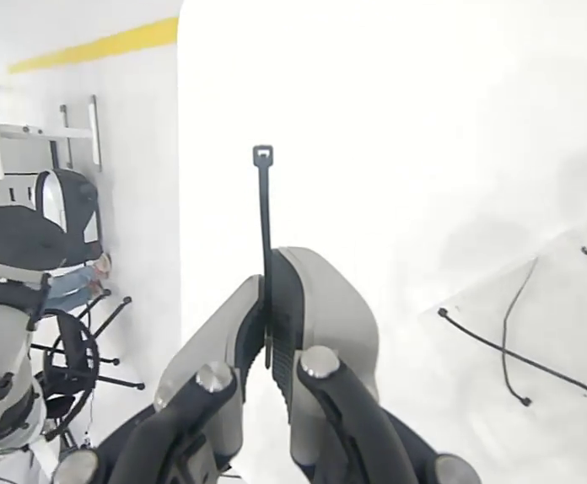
Q1. Report the depth value at the white table at (454, 67). Tell me briefly.
A1. Looks like 24.5 centimeters.

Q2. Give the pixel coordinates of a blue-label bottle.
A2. There isn't a blue-label bottle in this view.

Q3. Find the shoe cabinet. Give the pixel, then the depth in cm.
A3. I can't tell, because I don't see any shoe cabinet.

Q4. I need to know which of the point at (279, 479) and the point at (115, 71) is farther from the camera. Tell me briefly.
A4. The point at (115, 71) is the more distant one.

Q5. camera to the point at (7, 58) distance pls
Tell me briefly.
A5. About 390.2 centimeters.

